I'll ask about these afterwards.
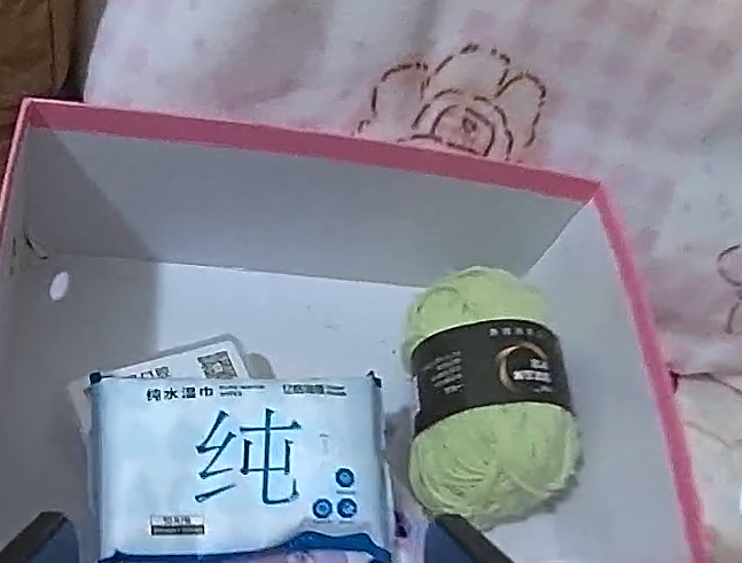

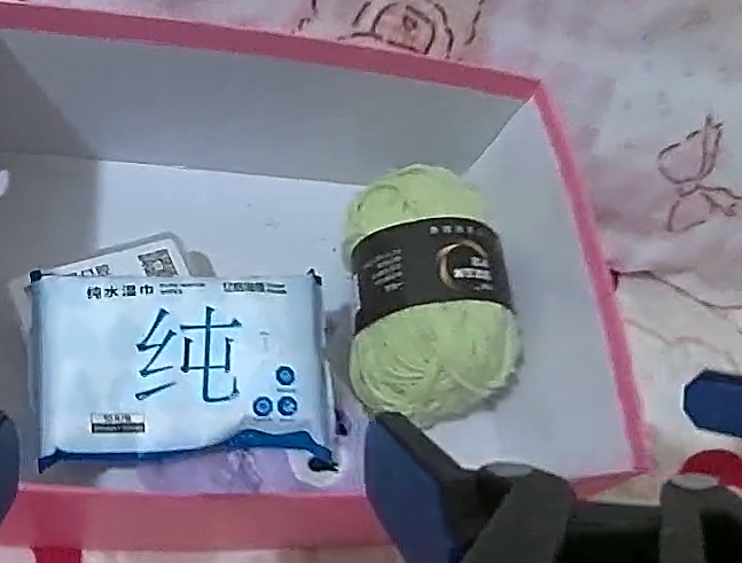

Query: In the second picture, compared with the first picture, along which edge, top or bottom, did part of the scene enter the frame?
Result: bottom
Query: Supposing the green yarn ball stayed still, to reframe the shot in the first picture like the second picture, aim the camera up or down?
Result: down
